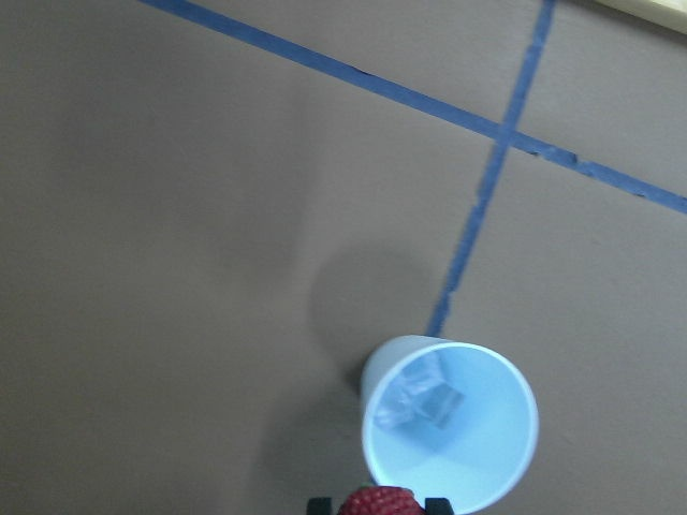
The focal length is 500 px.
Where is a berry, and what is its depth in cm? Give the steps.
Location: (376, 499)
Edges: (346, 500), (414, 500)
Span in the image = 414 - 346 = 68 px
Physical span: about 2.1 cm
Depth = focal length * physical span / span in the image = 500 * 2.1 / 68 = 15.4 cm
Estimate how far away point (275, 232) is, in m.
0.291
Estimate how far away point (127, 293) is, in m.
0.283
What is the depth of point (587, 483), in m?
0.316
